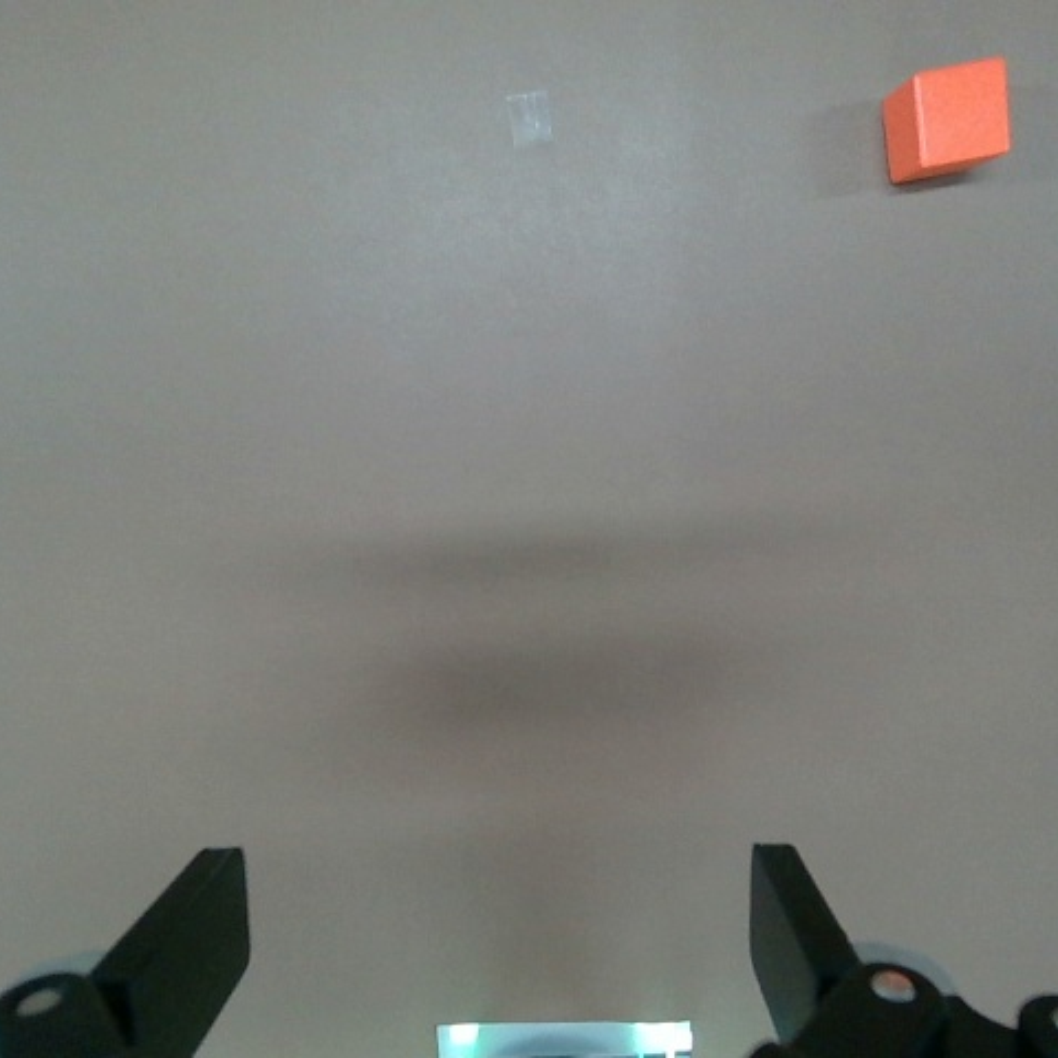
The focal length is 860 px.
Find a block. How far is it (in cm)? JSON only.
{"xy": [948, 120], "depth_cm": 48.0}
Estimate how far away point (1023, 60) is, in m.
0.499
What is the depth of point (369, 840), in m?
0.617
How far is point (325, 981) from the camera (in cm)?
64.5
